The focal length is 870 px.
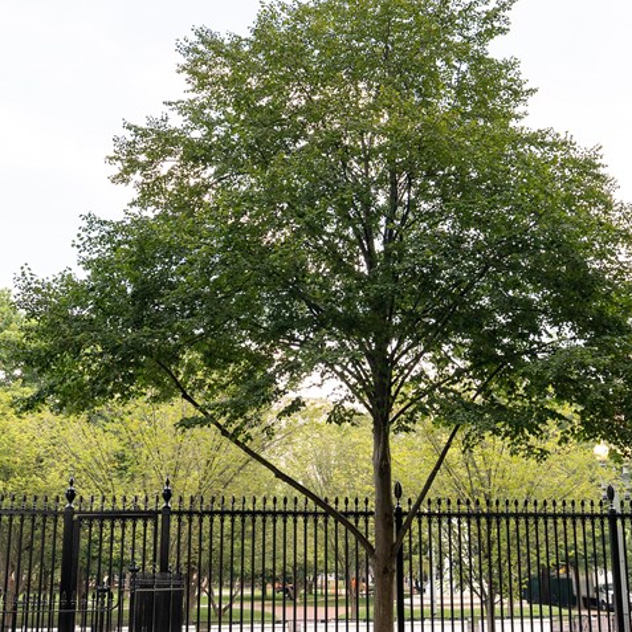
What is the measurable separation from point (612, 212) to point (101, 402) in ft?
24.9

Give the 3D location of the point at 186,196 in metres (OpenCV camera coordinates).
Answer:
(-1.80, -1.66, 12.19)

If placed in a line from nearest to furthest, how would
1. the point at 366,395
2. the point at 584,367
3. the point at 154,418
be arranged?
the point at 584,367 → the point at 366,395 → the point at 154,418

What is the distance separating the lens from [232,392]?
11.5m

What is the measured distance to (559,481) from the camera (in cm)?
2167

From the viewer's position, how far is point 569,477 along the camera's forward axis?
21789 millimetres

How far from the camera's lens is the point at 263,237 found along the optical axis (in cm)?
1090

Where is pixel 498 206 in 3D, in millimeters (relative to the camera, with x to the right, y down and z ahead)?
(2140, -1288, 10077)

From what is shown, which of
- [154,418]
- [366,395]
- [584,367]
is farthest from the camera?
[154,418]

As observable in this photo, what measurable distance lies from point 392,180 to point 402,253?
1.40 metres

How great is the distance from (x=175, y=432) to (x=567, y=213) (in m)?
15.4

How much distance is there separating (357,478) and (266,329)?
72.1 ft

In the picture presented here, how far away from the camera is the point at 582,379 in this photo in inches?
394

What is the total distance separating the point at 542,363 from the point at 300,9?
571cm

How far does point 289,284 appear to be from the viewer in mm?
10418

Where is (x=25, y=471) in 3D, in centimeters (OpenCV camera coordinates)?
(-923, 495, 2797)

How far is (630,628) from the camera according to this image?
41.6ft

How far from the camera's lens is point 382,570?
1158cm

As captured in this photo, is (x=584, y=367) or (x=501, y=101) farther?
(x=501, y=101)

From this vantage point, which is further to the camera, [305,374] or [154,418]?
[154,418]

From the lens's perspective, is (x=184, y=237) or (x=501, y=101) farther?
(x=501, y=101)

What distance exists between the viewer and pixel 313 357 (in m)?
9.90

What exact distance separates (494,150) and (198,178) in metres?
4.24
